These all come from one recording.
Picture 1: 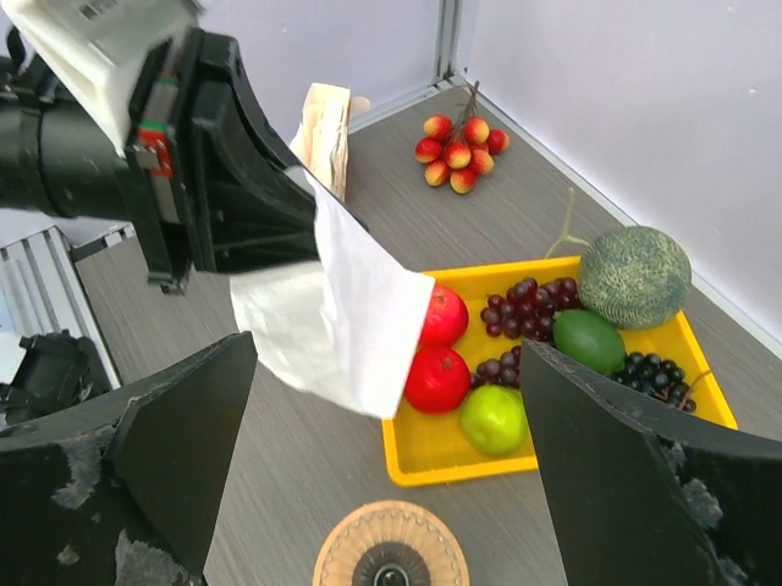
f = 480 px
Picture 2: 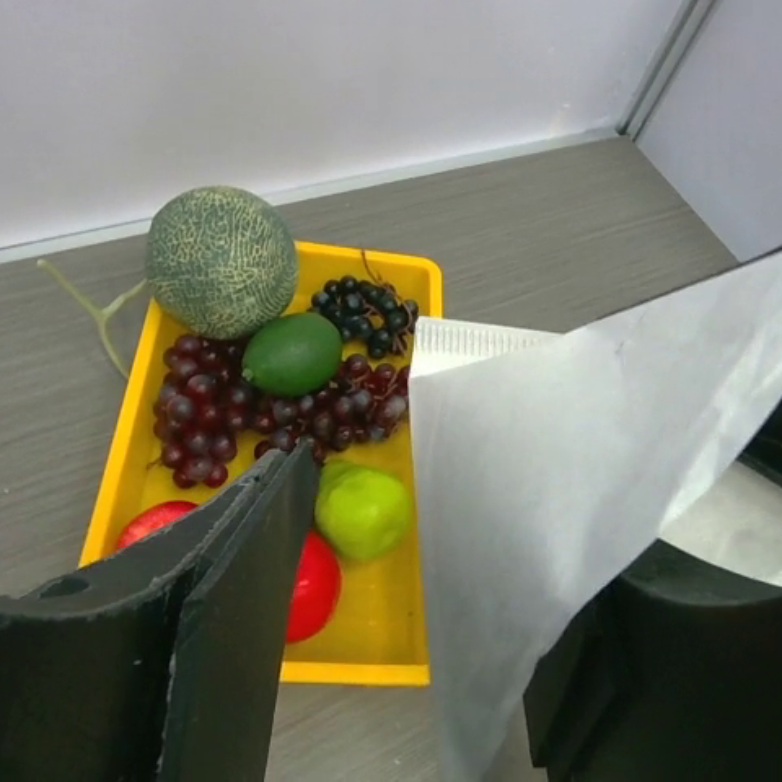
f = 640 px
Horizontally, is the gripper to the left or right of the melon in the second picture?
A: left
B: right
B
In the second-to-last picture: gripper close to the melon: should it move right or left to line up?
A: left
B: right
B
